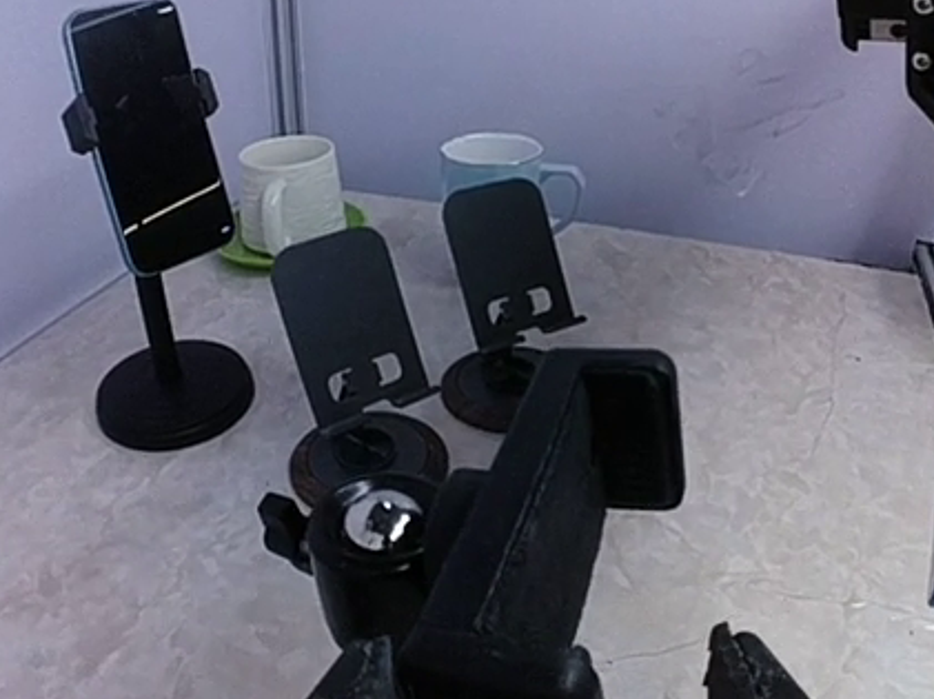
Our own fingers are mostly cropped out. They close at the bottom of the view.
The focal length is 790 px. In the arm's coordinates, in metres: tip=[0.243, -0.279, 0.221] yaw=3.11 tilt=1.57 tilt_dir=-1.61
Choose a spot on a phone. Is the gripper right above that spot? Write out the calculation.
Phone: pixel (158, 171)
Where the gripper would land: (553, 671)
Offset right in the picture ≈ -0.202 m
Offset up in the picture ≈ 0.305 m
Picture right, in the arm's axes = (cos(yaw), sin(yaw)) = (cos(3.11), sin(3.11)) = (-1.000, 0.032)
Picture up, in the arm's axes = (-sin(yaw), cos(yaw)) = (-0.032, -1.000)
Move = offset right * picture right + offset up * picture up = -0.202 * (-1.000, 0.032) + 0.305 * (-0.032, -1.000) = (0.192, -0.311) m
Target = tip + move = (0.243, -0.279) + (0.192, -0.311) = (0.435, -0.590) m
Distance to move = sqrt(0.192^2 + (-0.311)^2) = 0.365 m
Lined up (within 0.02 m)? 0.365 >= 0.02, so no
